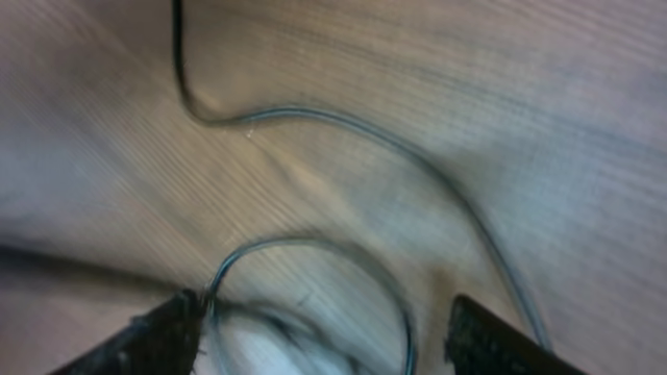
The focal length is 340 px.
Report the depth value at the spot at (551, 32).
Close to 155 mm.
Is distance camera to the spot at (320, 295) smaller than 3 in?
no
